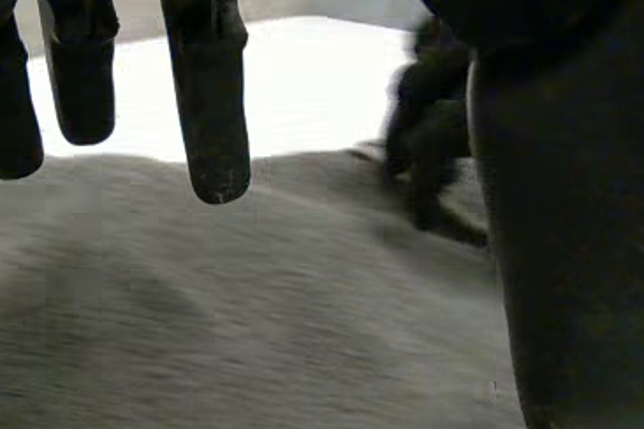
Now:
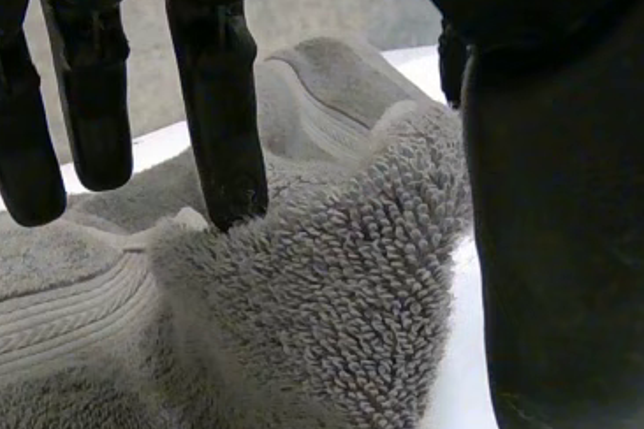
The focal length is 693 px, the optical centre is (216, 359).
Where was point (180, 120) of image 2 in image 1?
hidden
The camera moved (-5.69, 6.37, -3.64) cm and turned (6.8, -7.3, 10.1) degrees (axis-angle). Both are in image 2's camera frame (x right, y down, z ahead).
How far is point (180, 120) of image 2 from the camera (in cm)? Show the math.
Same point in image 1: hidden, so can't triangulate
Depth by eye: about 81.0 cm
